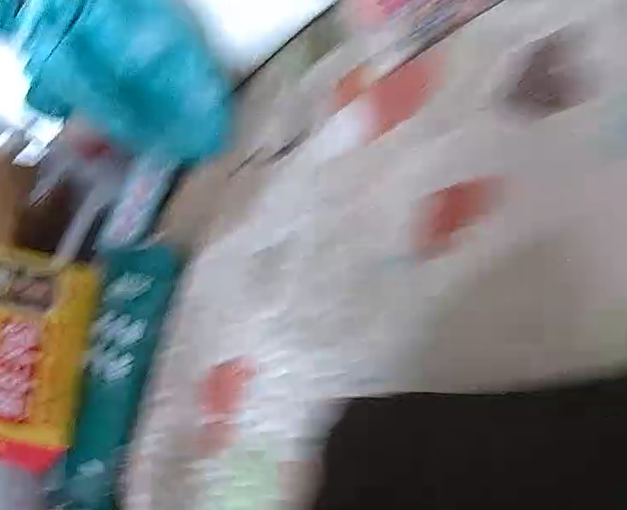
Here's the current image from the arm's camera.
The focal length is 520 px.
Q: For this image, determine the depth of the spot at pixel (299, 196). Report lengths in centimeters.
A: roughly 51 cm
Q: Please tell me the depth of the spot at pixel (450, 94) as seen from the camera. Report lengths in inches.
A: roughly 16 in
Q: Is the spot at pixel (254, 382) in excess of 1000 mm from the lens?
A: nope
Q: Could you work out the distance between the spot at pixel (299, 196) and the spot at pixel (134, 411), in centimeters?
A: roughly 29 cm
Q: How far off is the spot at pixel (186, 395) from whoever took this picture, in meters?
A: roughly 0.49 m
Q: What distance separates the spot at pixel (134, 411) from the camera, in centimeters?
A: roughly 55 cm
